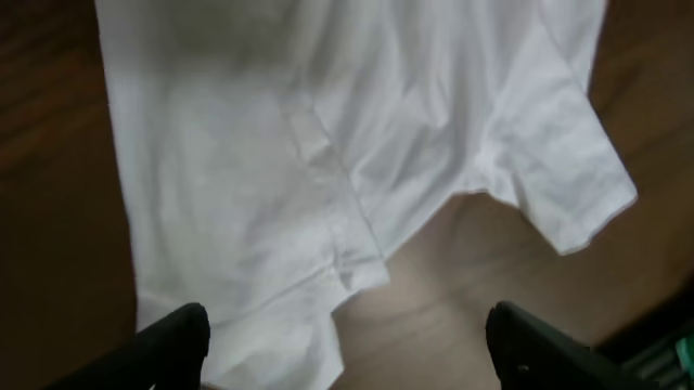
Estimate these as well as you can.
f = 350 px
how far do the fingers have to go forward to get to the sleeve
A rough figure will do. 180 mm.
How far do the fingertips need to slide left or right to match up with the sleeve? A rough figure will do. Right by 164 mm.
